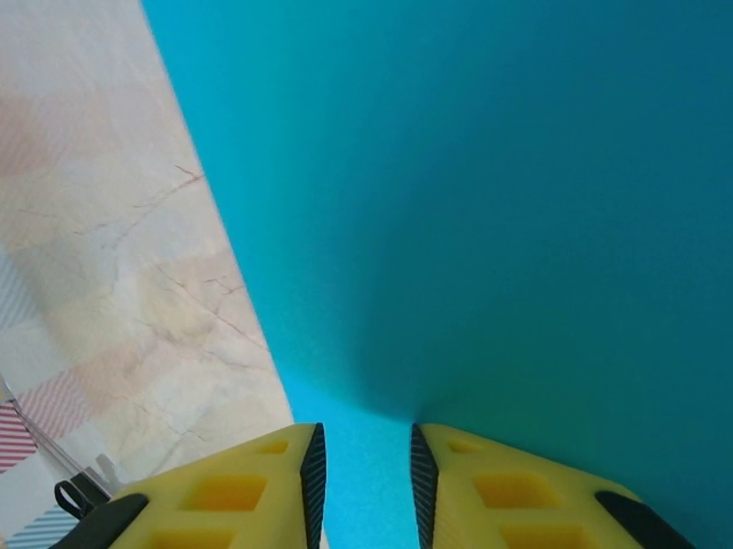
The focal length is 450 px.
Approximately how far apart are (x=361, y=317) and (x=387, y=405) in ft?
0.069

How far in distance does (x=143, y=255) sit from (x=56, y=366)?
219mm

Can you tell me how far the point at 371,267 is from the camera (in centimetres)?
8.1

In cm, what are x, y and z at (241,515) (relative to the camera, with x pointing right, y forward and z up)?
(-1.6, 5.8, -3.1)

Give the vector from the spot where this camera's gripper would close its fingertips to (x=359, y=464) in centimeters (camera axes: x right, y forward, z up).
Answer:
(-0.2, 1.9, -1.2)

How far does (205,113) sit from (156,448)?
0.196 metres

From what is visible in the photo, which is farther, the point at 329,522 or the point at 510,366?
the point at 329,522

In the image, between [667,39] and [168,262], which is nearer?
[667,39]

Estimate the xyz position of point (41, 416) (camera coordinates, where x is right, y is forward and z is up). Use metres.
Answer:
(-0.322, 0.449, -0.142)

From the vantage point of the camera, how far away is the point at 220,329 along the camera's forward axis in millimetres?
129

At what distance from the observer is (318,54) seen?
69 millimetres

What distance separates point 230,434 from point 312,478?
0.090 metres

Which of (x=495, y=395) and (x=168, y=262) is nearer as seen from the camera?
(x=495, y=395)

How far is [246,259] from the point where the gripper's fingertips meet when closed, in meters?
0.050

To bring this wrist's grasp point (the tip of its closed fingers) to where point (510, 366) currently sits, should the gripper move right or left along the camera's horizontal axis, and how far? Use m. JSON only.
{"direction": "right", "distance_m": 0.022}

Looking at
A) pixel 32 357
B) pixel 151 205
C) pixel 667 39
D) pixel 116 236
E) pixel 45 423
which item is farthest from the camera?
pixel 45 423

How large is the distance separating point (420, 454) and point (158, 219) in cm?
9.3

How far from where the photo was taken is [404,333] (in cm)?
8.3

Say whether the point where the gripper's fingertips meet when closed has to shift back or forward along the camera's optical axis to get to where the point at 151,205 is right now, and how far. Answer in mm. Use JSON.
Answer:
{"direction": "forward", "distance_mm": 31}

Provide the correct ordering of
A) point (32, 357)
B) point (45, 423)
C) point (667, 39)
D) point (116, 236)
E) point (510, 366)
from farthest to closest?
point (45, 423) → point (32, 357) → point (116, 236) → point (510, 366) → point (667, 39)

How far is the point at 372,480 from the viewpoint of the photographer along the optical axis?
111 mm

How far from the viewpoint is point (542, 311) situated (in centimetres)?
6.4

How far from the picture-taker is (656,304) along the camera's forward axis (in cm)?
5.4

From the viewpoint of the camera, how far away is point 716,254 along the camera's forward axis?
0.159 feet

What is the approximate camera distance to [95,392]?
10.13 inches

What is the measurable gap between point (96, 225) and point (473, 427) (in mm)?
141

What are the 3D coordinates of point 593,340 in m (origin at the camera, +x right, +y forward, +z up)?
(0.032, 0.061, -0.009)
